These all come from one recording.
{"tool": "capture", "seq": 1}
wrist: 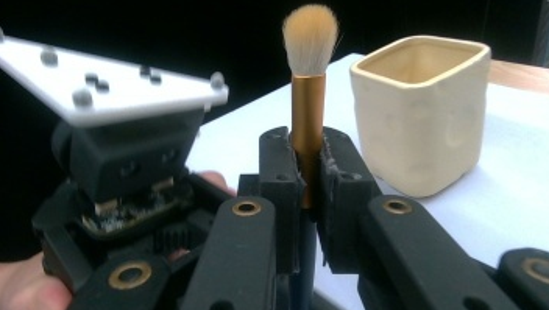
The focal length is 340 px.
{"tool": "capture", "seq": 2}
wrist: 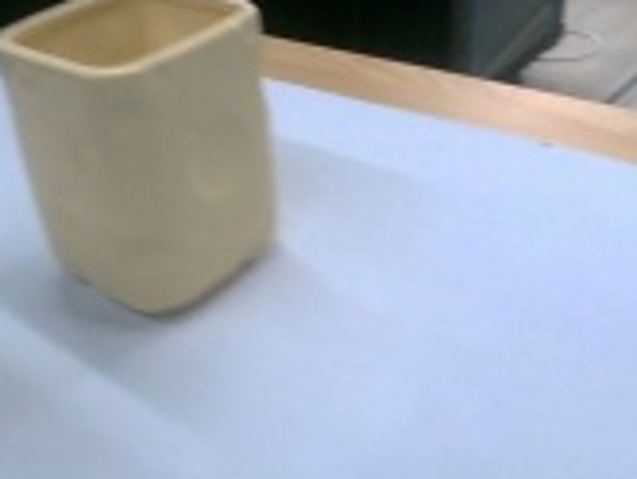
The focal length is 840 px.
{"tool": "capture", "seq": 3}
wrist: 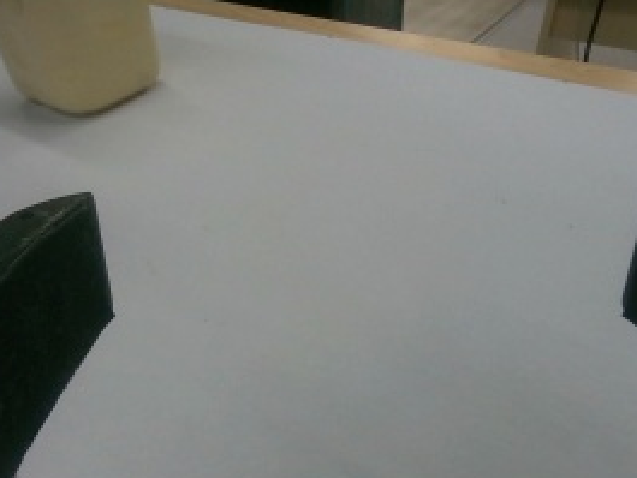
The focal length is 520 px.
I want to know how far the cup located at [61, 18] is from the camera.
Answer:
About 30.7 cm.
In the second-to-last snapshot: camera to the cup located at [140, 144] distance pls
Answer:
About 29.1 cm.
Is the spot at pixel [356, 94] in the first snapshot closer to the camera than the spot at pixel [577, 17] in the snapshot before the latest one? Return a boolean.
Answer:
True
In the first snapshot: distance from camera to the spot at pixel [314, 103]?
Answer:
About 9.5 cm.
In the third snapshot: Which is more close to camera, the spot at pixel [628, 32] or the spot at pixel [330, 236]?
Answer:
The spot at pixel [330, 236].
